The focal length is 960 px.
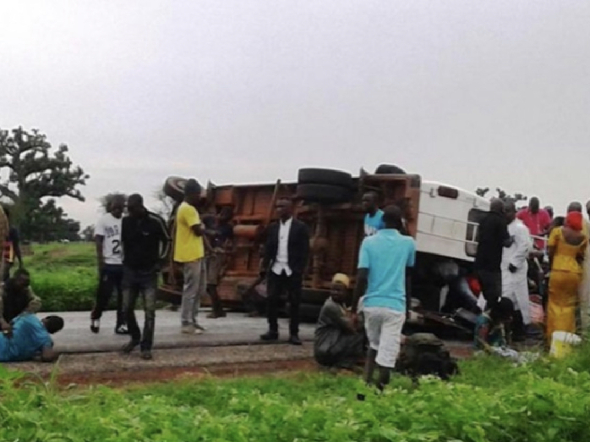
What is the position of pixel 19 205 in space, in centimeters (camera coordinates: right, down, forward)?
(-774, -44, 2673)

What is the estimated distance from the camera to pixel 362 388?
4.44 meters

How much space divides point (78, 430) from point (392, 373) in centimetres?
501

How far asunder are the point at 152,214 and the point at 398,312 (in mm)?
2918

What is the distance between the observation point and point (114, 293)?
14910 millimetres

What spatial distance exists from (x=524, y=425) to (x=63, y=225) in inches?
1103

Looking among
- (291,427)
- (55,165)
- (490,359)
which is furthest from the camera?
(55,165)

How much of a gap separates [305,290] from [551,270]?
10.9 feet

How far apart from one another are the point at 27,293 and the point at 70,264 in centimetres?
1685

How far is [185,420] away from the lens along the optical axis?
365 centimetres

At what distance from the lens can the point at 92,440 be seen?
136 inches

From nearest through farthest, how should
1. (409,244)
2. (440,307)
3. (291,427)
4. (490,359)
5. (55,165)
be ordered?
(291,427) → (409,244) → (490,359) → (440,307) → (55,165)

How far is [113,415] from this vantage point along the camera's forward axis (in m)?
3.64

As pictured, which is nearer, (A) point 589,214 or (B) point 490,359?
(B) point 490,359

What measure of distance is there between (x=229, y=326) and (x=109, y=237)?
2.16 meters

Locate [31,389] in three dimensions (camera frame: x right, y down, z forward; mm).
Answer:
(-1062, 679, 3832)

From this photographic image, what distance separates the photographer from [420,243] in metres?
11.7

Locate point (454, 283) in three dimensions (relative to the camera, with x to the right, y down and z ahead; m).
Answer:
(2.01, 0.79, 12.15)

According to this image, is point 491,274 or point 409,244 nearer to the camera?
point 409,244

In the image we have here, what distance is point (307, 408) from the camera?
392cm

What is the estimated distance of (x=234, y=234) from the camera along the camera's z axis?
13653 mm

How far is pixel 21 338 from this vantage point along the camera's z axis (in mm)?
8752

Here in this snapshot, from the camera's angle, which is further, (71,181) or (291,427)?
(71,181)
